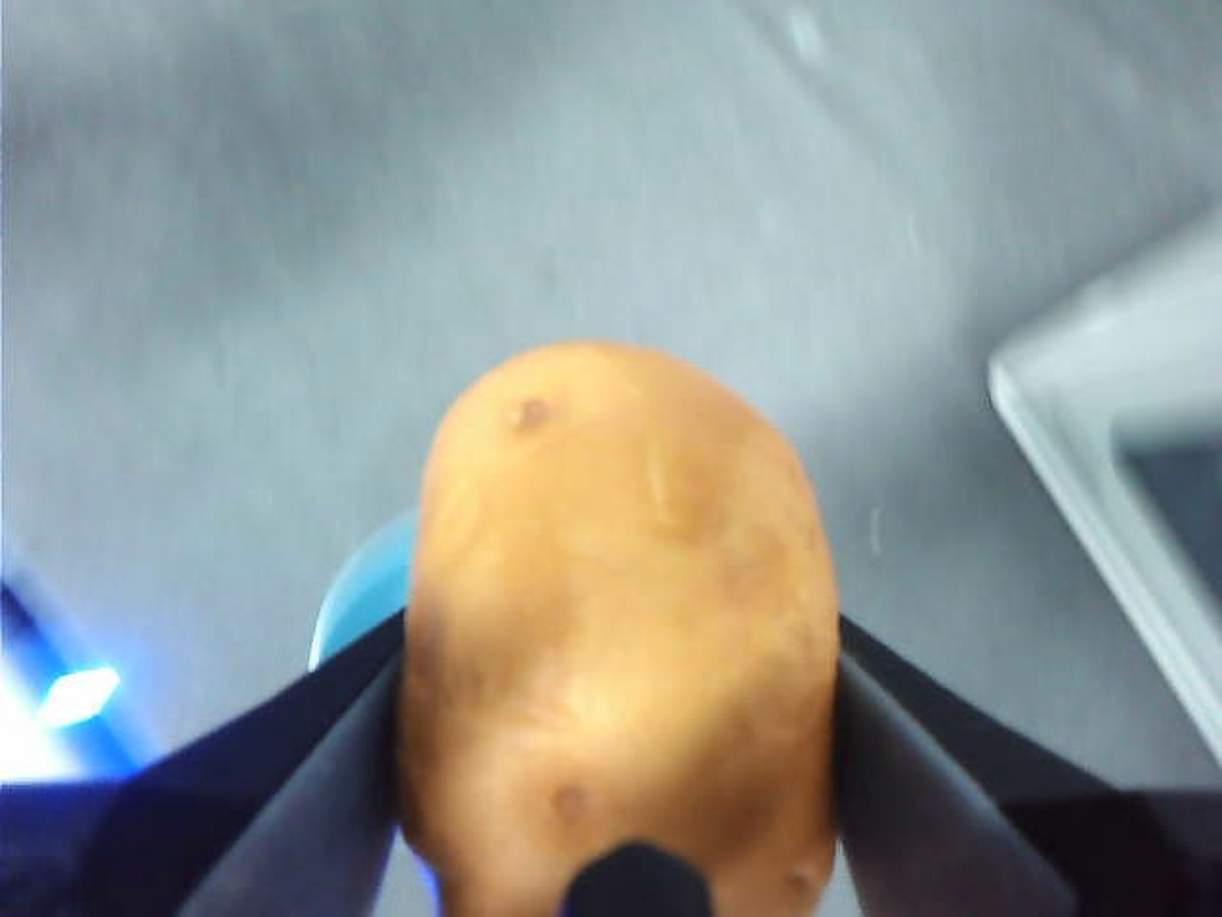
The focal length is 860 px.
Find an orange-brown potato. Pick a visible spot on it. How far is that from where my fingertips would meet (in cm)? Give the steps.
Where the fingertips would meet: pixel (625, 621), depth ≈ 13.4 cm
Orange-brown potato: pixel (621, 629), depth ≈ 8.7 cm
Forward = object depth - fingertip depth = 8.7 - 13.4 = -4.7 cm
Right of the fingertips ≈ 0.0 cm
Down from the fingertips ≈ -0.8 cm
Straight-line distance = √(forward² + right² + down²) = √((-4.7)² + 0.0² + (-0.8)²) = 4.8 cm
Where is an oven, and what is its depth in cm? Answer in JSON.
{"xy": [1125, 478], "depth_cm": 34.9}
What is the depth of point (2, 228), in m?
0.352
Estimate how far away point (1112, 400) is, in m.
0.325
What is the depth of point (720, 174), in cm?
39.8
